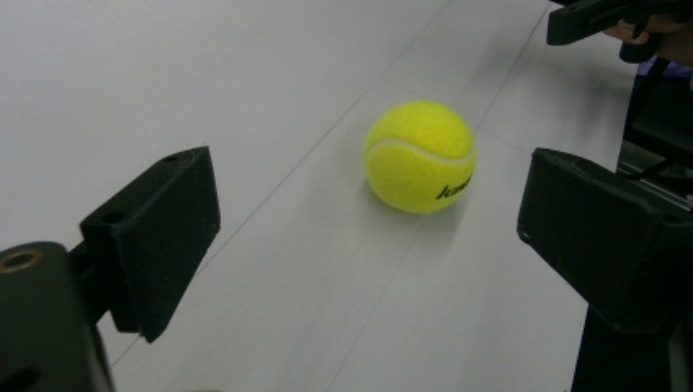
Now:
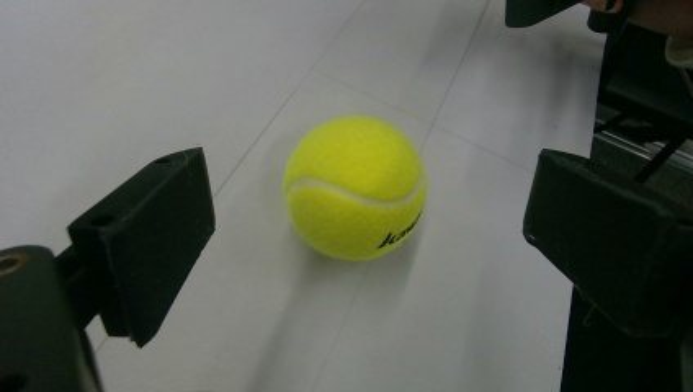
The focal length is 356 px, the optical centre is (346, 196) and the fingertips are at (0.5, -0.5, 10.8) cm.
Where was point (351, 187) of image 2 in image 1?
[422, 144]
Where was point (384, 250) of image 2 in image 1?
[440, 204]
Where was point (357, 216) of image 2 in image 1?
[424, 167]
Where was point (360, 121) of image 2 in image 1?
[429, 102]
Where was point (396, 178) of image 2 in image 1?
[456, 142]
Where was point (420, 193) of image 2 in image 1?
[472, 161]
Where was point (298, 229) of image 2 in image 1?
[373, 181]
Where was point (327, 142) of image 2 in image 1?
[404, 114]
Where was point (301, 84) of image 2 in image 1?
[371, 87]
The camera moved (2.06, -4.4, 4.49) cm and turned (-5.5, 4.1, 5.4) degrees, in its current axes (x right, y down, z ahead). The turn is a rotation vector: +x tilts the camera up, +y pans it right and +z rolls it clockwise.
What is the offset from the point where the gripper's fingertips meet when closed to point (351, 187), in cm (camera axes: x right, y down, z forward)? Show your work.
Same point in image 1: (422, 144)
Lens distortion: small
Without the rotation = (422, 144) rotated by (5.5, -4.1, -5.4) degrees = (390, 104)
Parallax in y = 104 - 187 = -83 px
Pixels from centre = 104 - 196 = -92 px
Depth = (focal length * move down - pixels from centre * move ahead) / parallax = (356 * (-4.4) - (-92) * 4.49) / (-83) = (-1566.4 - (-413.08)) / (-83) = -1153.32 / (-83) = 13.9 cm
Right of the camera = (x - centre x) * depth / focal length = (351 - 346) * 13.9 / 356 = 0.2 cm
Down from the camera = (y - centre y) * depth / focal length = (187 - 196) * 13.9 / 356 = -0.4 cm
From the fingertips = (right, down, depth) - fingertips = (0.2, -0.4, 13.9) - (0.5, -0.5, 10.8) = (-0.3, 0.1, 3.1) cm
Is that point where the fingertips would close? no
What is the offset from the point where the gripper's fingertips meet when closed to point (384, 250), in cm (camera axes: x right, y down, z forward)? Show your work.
Same point in image 1: (440, 204)
Lens distortion: small
Without the rotation = (440, 204) rotated by (5.5, -4.1, -5.4) degrees = (412, 162)
Parallax in y = 162 - 250 = -88 px
Pixels from centre = 162 - 196 = -34 px
Depth = (focal length * move down - pixels from centre * move ahead) / parallax = (356 * (-4.4) - (-34) * 4.49) / (-88) = (-1566.4 - (-152.66)) / (-88) = -1413.74 / (-88) = 16.1 cm
Right of the camera = (x - centre x) * depth / focal length = (384 - 346) * 16.1 / 356 = 1.7 cm
Down from the camera = (y - centre y) * depth / focal length = (250 - 196) * 16.1 / 356 = 2.4 cm
From the fingertips = (right, down, depth) - fingertips = (1.7, 2.4, 16.1) - (0.5, -0.5, 10.8) = (1.2, 2.9, 5.3) cm
Is that point where the fingertips would close? no
